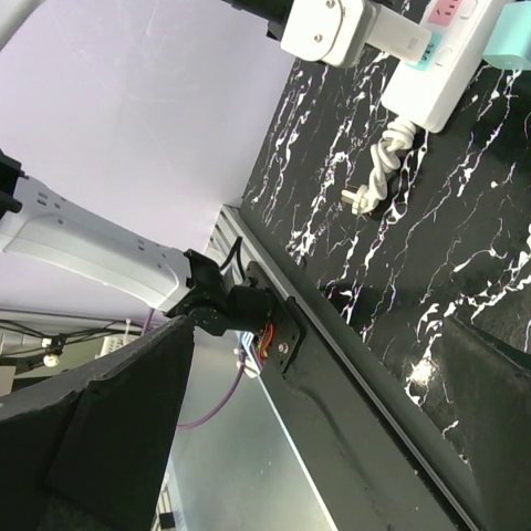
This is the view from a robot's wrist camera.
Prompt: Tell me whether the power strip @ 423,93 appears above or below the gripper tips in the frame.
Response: Above

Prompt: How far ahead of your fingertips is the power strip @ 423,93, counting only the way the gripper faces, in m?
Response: 0.305 metres

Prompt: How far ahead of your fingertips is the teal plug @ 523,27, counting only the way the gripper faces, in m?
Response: 0.274 metres

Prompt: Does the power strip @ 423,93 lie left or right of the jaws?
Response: Right

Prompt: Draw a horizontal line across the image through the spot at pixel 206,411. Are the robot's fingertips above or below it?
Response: Above

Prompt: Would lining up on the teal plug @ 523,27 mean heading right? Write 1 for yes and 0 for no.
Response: 1

